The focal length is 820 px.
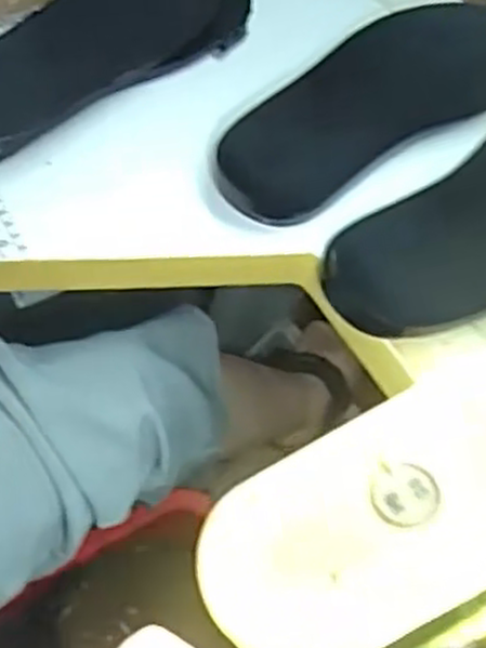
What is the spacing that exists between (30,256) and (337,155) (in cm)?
21.2

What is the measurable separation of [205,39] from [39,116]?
5.71 inches

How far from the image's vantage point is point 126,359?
568mm

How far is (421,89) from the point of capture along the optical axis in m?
0.562

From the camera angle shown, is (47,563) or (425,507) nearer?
(425,507)

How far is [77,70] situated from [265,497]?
43.7 cm

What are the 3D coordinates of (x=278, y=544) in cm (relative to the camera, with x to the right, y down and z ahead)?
(0.6, 4.0, 15.7)

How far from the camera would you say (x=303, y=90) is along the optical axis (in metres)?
0.551

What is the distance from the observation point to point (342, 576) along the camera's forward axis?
6.01 inches

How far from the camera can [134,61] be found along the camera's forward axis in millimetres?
541

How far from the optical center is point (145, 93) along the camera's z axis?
1.771ft

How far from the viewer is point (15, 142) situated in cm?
48.7

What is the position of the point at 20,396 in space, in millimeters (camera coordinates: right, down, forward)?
(-151, 49, 544)

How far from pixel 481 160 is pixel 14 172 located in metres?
0.311

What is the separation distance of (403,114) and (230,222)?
0.463ft

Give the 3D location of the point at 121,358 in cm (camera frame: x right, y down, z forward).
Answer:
(-8.6, 2.4, 56.9)

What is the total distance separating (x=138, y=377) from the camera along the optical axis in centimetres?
56.9

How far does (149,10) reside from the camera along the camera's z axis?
0.562m

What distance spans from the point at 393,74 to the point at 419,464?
45.3cm
